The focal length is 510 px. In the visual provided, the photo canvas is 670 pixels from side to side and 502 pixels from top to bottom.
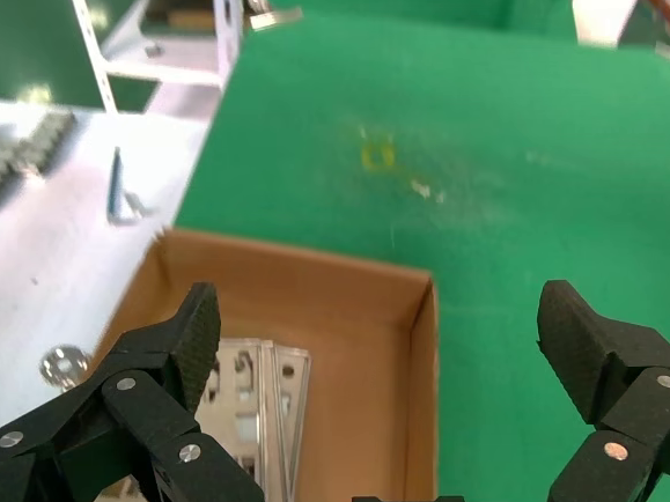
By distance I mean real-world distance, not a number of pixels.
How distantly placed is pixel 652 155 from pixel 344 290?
1.278 ft

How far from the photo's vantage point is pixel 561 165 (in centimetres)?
48.8

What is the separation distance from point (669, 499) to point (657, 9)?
11.213 ft

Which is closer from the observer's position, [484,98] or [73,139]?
[484,98]

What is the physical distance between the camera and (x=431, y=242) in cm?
40.7

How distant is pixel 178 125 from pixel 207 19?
3.199 feet

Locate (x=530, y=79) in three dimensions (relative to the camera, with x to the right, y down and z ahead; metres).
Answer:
(0.232, -0.204, 0.597)

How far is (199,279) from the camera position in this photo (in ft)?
1.110

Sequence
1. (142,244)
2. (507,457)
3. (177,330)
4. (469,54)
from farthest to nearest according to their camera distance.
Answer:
(469,54) > (142,244) > (507,457) > (177,330)

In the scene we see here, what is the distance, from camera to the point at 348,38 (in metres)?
0.628

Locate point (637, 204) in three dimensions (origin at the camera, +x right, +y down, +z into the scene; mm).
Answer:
(279, -43, 459)

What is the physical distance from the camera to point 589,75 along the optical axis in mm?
615

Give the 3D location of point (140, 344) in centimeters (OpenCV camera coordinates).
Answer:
(-4.7, 2.3, 12.2)

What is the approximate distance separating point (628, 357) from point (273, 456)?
0.211 metres

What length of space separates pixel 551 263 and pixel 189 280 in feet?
0.916

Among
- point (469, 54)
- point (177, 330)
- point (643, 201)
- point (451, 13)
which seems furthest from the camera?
point (451, 13)

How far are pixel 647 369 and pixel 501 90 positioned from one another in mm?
526

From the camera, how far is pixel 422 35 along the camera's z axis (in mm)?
652

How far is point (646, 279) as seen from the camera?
0.398 metres

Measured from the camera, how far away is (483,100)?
55.7cm

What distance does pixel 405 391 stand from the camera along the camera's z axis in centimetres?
31.6

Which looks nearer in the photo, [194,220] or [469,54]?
[194,220]

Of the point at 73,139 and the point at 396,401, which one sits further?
the point at 73,139
